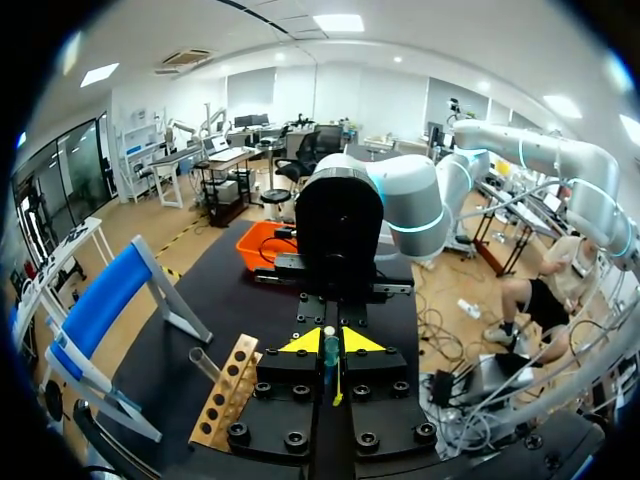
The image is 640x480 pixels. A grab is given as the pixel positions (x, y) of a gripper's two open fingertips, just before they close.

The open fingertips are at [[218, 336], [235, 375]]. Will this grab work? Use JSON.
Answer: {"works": false, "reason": "misses"}

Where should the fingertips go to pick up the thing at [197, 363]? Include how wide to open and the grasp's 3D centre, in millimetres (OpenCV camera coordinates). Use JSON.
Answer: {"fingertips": [[195, 374], [215, 353]], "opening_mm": 43, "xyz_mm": [-158, 143, 206]}

